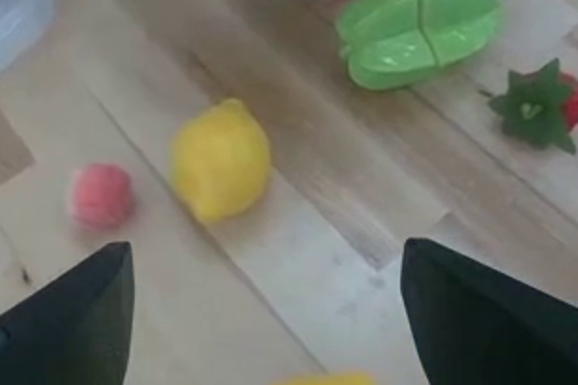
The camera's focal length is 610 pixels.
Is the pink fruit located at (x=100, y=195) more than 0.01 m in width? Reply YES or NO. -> YES.
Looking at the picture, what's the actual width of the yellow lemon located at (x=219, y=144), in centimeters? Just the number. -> 4.5
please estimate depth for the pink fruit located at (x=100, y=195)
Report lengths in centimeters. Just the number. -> 26.5
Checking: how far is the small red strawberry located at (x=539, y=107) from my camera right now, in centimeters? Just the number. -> 25.6
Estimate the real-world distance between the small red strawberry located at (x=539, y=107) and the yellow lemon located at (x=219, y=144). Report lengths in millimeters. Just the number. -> 136
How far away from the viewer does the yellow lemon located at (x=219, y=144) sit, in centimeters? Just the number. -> 25.2
